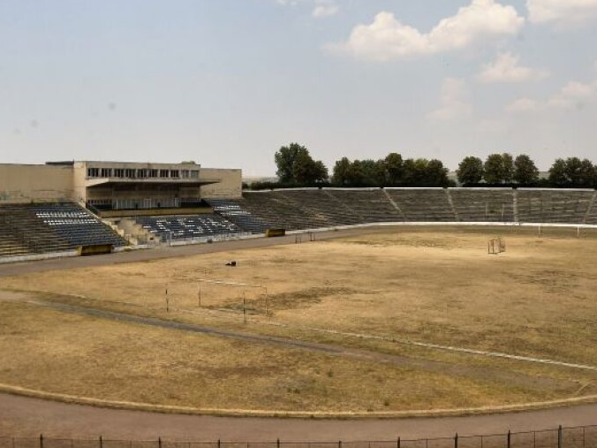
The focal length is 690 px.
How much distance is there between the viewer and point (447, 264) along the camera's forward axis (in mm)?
77662

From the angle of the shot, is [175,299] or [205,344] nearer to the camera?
[205,344]

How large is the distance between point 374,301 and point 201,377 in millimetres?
23348

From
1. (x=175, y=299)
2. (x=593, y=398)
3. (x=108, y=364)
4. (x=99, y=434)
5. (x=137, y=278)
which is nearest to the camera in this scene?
(x=99, y=434)

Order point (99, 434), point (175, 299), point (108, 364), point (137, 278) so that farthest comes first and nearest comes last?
point (137, 278) → point (175, 299) → point (108, 364) → point (99, 434)

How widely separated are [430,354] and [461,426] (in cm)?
1105

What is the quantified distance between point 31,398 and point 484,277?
47981mm

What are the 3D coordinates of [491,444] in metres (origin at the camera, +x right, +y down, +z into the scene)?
(6.87, 7.85, 24.85)

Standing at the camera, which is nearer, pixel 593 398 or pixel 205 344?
pixel 593 398

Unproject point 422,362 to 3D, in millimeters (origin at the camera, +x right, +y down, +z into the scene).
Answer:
(6441, 7227, 36139)

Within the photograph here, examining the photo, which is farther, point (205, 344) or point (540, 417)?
point (205, 344)

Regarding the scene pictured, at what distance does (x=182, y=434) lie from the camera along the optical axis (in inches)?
1017

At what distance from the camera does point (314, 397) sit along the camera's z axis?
30.3m

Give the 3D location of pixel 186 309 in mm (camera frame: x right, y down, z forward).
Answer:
(-8239, 6328, 50681)

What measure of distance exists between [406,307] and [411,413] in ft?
78.3

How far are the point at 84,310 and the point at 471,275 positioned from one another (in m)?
37.7

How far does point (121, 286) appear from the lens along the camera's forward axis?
61242mm

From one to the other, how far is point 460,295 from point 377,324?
1406 centimetres

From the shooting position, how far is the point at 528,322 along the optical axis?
4626 centimetres

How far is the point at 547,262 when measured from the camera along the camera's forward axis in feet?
258

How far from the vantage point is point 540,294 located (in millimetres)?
57562

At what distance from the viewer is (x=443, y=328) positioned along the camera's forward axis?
44457mm

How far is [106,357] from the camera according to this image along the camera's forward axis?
122ft
